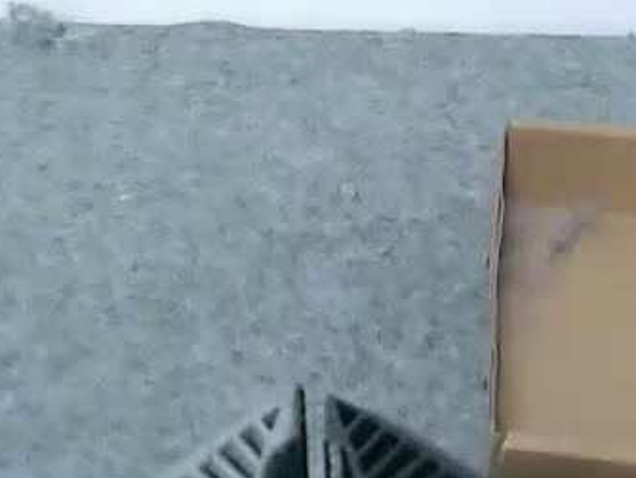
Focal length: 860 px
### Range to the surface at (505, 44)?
17.0 in.

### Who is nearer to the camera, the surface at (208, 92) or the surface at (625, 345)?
The surface at (625, 345).

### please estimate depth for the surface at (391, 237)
13.4 in.

